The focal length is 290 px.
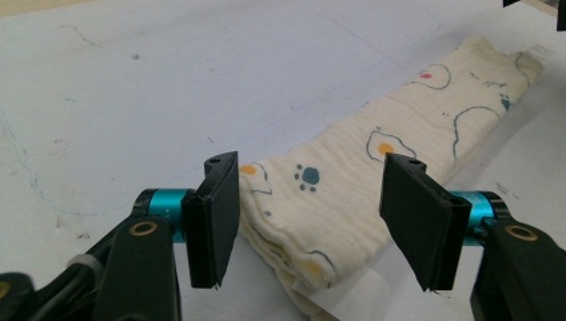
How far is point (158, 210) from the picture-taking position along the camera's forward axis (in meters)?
0.077

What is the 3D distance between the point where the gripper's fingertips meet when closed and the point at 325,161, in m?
0.053

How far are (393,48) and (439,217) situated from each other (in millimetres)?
265

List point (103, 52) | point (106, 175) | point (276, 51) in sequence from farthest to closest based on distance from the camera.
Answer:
1. point (276, 51)
2. point (103, 52)
3. point (106, 175)

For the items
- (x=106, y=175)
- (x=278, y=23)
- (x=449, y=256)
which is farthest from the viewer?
(x=278, y=23)

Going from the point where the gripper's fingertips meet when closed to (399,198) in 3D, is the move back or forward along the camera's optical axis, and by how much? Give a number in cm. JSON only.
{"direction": "back", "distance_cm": 2.4}

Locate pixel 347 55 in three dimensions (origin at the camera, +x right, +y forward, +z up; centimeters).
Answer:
(6.0, 27.0, 9.8)

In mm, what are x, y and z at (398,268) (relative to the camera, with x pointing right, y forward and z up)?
(62, 155, -58)

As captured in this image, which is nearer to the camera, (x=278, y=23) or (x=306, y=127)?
(x=306, y=127)

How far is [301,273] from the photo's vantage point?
0.407 feet

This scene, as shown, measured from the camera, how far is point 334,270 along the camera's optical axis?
0.115m

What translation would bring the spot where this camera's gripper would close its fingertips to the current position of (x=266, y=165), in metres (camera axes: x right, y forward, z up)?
(-0.019, 0.041, 0.005)

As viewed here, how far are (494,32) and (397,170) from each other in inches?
14.81

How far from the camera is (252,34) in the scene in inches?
10.52

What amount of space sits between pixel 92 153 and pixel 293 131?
124mm

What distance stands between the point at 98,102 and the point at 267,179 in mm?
133

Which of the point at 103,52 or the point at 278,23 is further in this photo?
the point at 278,23

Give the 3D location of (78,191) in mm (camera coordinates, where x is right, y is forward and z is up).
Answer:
(-109, 153, -17)

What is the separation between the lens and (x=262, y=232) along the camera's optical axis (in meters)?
0.128

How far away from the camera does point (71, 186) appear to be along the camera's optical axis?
15.4cm

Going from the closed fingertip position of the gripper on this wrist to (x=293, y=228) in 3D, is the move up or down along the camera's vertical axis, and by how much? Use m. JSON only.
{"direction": "down", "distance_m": 0.022}

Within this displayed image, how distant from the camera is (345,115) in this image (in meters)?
0.220

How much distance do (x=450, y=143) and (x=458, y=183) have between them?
34 mm

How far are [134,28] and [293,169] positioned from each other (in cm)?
19.7

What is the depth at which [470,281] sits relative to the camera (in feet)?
0.514

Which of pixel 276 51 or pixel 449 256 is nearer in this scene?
pixel 449 256

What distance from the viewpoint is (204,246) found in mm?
73
